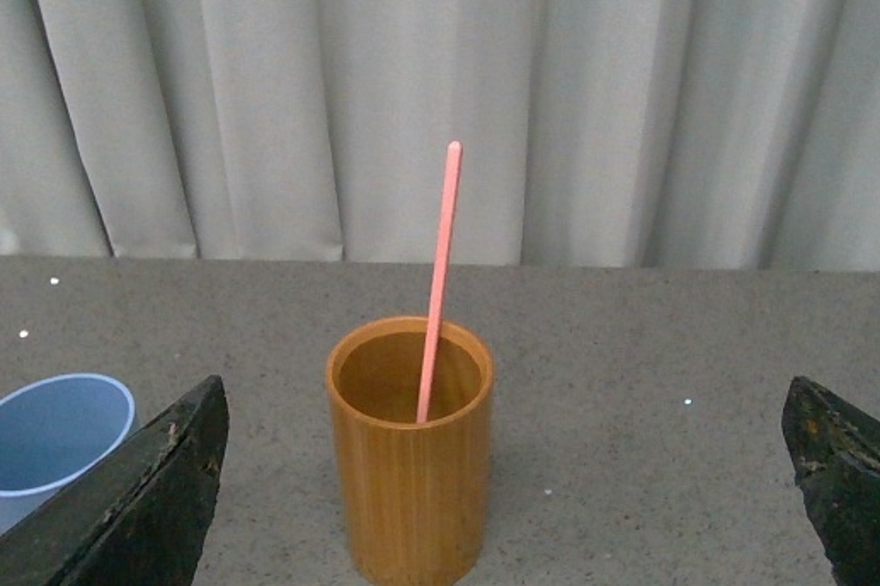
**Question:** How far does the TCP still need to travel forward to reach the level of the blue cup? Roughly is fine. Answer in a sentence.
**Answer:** Along the tool axis, the blue cup sits beyond the tool tip by 19 cm.

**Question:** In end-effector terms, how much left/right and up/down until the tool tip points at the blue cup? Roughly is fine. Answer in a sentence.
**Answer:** Centering the claw on the blue cup means moving it 21 cm to the left and 20 cm down.

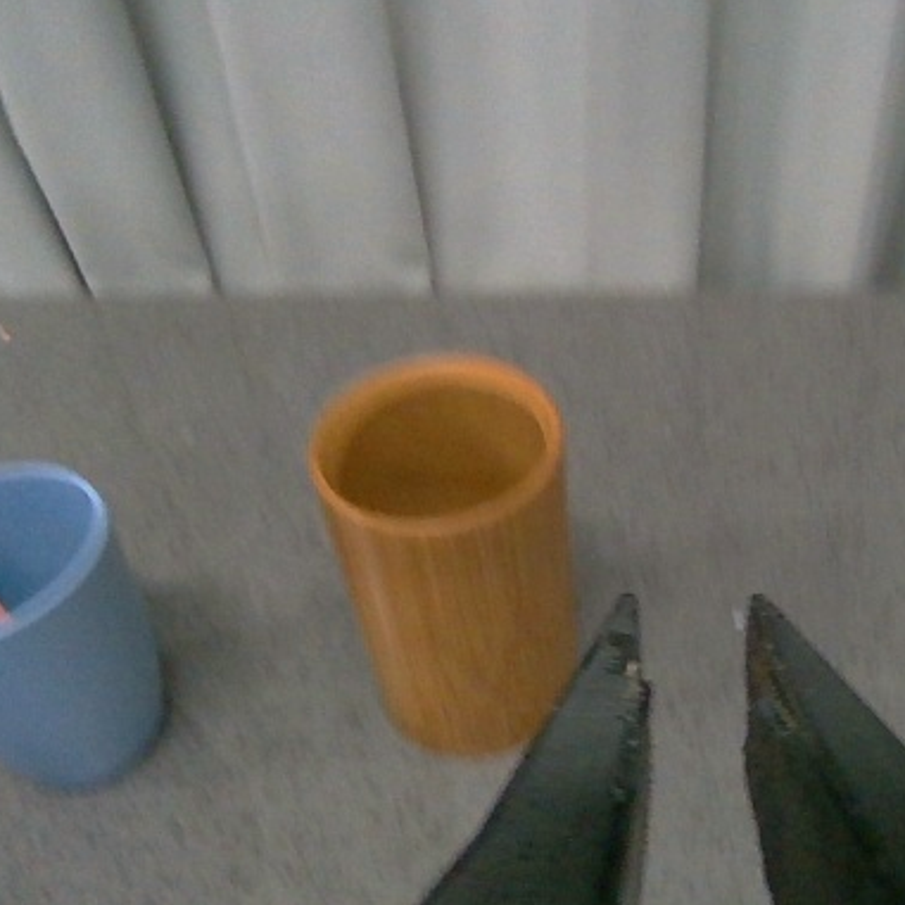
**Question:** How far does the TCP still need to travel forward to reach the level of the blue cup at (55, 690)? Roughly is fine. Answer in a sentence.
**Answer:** Along the tool axis, the blue cup sits beyond the tool tip by 14 cm.

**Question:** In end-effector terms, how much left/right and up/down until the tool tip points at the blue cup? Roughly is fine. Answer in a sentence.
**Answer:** Centering the claw on the blue cup means moving it 18 cm to the left and 16 cm down.

